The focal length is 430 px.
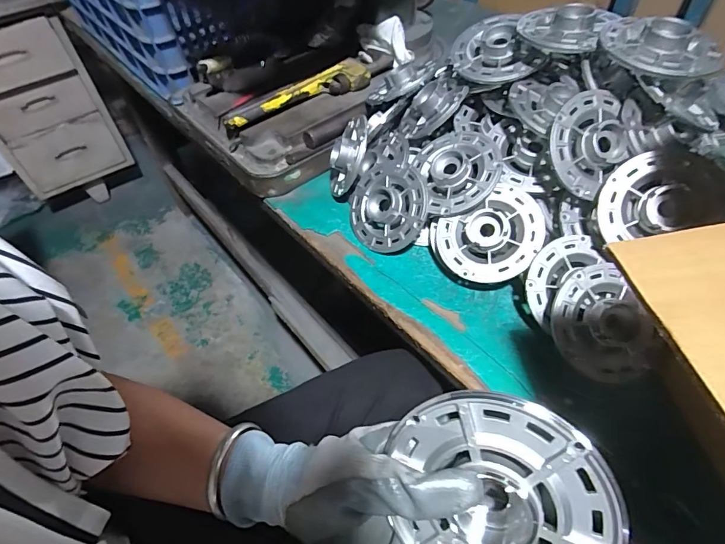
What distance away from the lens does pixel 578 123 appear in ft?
1.456

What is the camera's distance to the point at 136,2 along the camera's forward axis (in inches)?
26.62

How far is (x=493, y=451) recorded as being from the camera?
0.679 ft

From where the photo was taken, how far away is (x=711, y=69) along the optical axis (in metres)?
0.407

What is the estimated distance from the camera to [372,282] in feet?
1.673

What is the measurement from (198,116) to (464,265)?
0.519m

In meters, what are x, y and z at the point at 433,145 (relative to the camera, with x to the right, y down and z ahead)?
(0.087, -0.156, 0.532)

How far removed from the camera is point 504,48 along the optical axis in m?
0.496

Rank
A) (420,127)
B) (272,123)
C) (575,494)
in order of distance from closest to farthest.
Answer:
(575,494) → (420,127) → (272,123)

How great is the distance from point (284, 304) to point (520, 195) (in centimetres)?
70.9

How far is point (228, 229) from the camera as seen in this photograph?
123.2 centimetres

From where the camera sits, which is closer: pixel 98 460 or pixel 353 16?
pixel 98 460

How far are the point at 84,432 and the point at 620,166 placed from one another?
18.95 inches

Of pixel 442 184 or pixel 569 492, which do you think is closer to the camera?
pixel 569 492

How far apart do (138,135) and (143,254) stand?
31.26 inches

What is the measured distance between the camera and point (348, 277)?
52.7cm

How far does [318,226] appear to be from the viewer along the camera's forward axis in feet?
1.880

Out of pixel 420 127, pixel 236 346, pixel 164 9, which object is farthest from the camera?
pixel 236 346

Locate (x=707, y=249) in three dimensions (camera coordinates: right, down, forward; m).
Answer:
(0.191, -0.013, 0.245)

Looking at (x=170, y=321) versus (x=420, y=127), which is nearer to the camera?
(x=420, y=127)

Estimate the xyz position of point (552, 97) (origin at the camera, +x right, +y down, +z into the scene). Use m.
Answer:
(0.207, -0.191, 0.476)

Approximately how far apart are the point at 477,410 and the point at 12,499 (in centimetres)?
22.6

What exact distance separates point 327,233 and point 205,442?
0.338 metres
